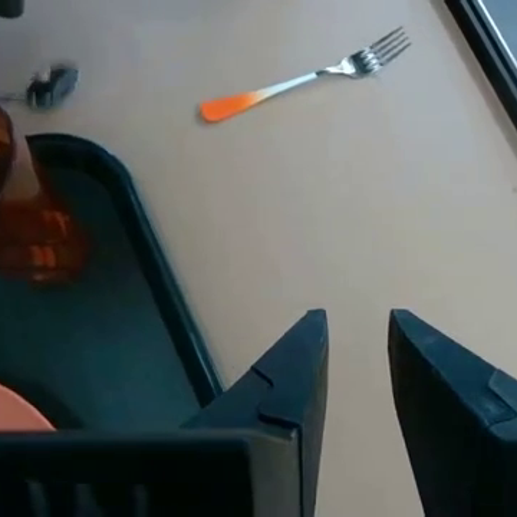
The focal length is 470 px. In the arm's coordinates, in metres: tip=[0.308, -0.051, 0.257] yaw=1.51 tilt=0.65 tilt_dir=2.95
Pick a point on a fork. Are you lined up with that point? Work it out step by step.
Fork: pixel (372, 58)
Where the gripper would land if lowered vertically: (302, 379)
Offset right in the picture ≈ 0.063 m
Offset up in the picture ≈ 0.306 m
Picture right, in the arm's axes = (cos(yaw), sin(yaw)) = (cos(1.51), sin(1.51)) = (0.061, 0.998)
Picture up, in the arm's axes = (-sin(yaw), cos(yaw)) = (-0.998, 0.061)
Move = offset right × picture right + offset up × picture up = 0.063 × (0.061, 0.998) + 0.306 × (-0.998, 0.061) = (-0.302, 0.082) m
Target = tip + move = (0.308, -0.051) + (-0.302, 0.082) = (0.006, 0.031) m
Distance to move = √((-0.302)² + 0.082²) = 0.313 m
Lined up (within 0.02 m)? 0.313 ≥ 0.02, so no
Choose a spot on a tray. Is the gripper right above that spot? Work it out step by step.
Tray: pixel (91, 345)
Where the gripper would land if lowered vertically: (302, 379)
Offset right in the picture ≈ -0.160 m
Offset up in the picture ≈ 0.021 m
Picture right, in the arm's axes = (cos(yaw), sin(yaw)) = (cos(1.51), sin(1.51)) = (0.061, 0.998)
Picture up, in the arm's axes = (-sin(yaw), cos(yaw)) = (-0.998, 0.061)
Move = offset right × picture right + offset up × picture up = -0.160 × (0.061, 0.998) + 0.021 × (-0.998, 0.061) = (-0.031, -0.158) m
Target = tip + move = (0.308, -0.051) + (-0.031, -0.158) = (0.277, -0.209) m
Distance to move = √((-0.031)² + (-0.158)²) = 0.161 m
Lined up (within 0.02 m)? 0.161 ≥ 0.02, so no
